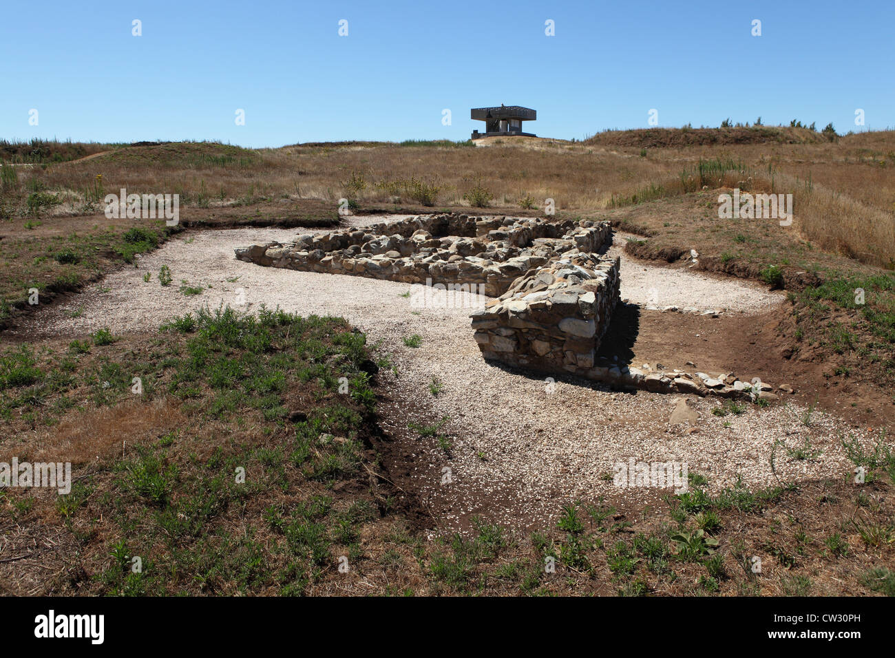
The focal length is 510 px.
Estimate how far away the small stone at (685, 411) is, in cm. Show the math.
Opposite edges: (670, 415), (698, 415)
Actual span ≈ 29.9 cm
Span in the image = 698 - 670 = 28 px
Depth = focal length · actual span / span in the image = 510 · 29.9 / 28 = 544.6 cm
